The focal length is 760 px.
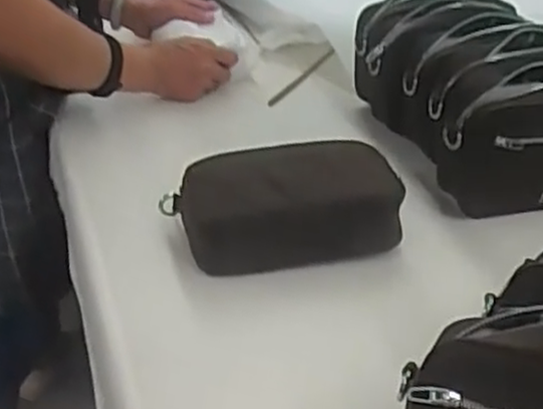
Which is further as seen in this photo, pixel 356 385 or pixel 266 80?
pixel 266 80

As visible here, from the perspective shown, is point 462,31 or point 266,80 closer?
point 462,31

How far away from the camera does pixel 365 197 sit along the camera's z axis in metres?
0.66

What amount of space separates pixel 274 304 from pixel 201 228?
0.10m

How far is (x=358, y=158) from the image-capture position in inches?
28.36

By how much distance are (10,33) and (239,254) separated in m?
0.30

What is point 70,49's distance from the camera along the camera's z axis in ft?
2.68

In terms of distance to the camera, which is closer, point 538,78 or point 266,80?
point 538,78

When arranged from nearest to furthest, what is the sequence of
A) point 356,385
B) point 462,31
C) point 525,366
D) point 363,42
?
point 525,366, point 356,385, point 462,31, point 363,42

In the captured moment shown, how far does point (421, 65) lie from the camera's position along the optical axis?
78.8cm

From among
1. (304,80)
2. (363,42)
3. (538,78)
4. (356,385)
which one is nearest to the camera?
(356,385)

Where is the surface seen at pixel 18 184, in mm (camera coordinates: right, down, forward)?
(-299, -24, 901)

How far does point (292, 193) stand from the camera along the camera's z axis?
661mm

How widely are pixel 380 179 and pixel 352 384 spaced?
213 millimetres

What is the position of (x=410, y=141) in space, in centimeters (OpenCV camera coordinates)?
(15.9, -7.2, 86.8)

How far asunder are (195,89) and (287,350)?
45.6 centimetres

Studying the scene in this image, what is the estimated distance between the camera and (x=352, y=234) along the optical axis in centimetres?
66.4

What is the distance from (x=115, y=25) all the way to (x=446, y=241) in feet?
2.10

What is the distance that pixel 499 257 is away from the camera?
2.193ft

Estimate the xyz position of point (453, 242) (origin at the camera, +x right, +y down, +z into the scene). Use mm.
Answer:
(168, 35, 701)

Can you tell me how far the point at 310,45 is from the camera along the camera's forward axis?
1.07 m

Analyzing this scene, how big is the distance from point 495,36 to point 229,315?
0.41 meters

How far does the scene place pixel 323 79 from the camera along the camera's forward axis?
1.04m
